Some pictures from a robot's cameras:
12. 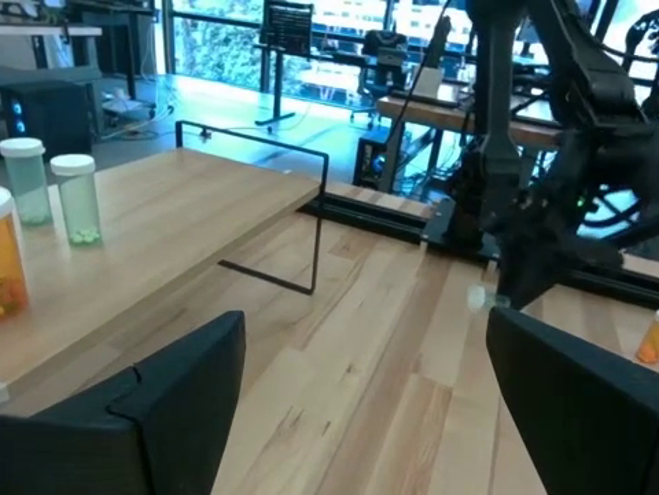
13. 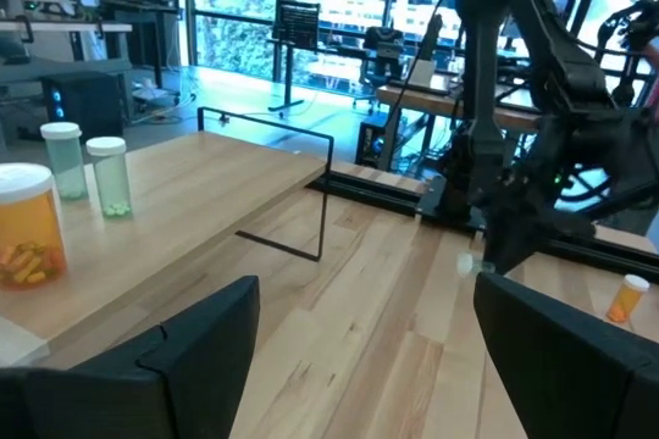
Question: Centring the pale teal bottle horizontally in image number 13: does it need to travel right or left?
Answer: Right

